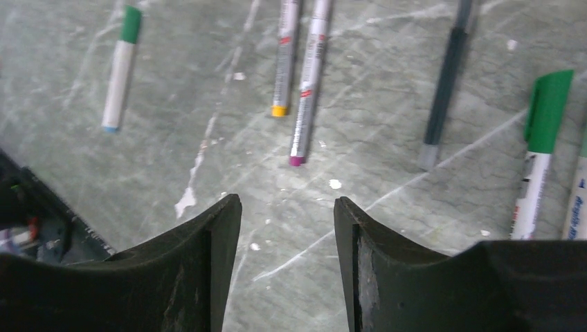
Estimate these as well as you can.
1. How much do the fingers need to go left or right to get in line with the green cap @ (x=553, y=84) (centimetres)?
About 13.2 centimeters to the right, I think.
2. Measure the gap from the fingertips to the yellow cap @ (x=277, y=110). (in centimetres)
Around 8.9 centimeters to the yellow cap @ (x=277, y=110).
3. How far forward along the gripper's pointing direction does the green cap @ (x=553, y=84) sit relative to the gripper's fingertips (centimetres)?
Roughly 4.4 centimeters.
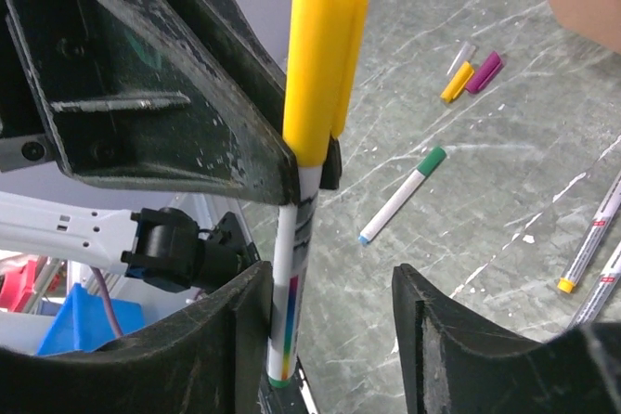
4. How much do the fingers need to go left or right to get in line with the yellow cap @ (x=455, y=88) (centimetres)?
About 11.0 centimeters to the right, I think.
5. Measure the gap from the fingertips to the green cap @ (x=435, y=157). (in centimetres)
Around 26.6 centimeters to the green cap @ (x=435, y=157).
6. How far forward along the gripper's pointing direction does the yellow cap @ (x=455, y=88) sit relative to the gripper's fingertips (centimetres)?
Roughly 27.5 centimeters.
